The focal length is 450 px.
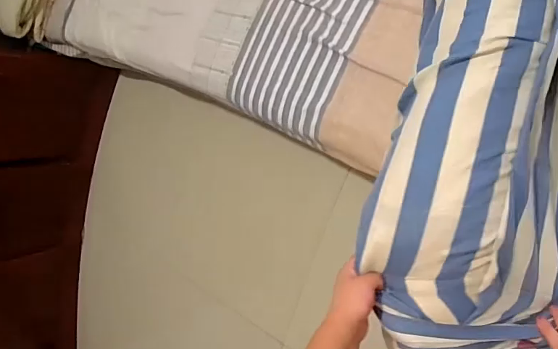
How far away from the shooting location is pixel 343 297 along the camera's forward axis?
1.770 ft

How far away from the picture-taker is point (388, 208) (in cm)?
53.3

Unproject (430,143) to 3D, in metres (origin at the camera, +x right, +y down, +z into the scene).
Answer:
(0.175, -0.038, 0.503)

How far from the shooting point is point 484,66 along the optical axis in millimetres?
481

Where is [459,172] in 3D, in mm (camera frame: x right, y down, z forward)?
(206, -5, 487)

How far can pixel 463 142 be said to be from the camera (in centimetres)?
48.6

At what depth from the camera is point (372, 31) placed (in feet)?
2.459

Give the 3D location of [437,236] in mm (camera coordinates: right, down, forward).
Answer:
(185, 72, 494)

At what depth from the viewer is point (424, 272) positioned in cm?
50.9

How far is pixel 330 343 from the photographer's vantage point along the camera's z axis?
48.0 cm

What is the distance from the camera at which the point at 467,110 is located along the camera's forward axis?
48.6 cm

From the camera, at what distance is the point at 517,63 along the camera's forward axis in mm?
473
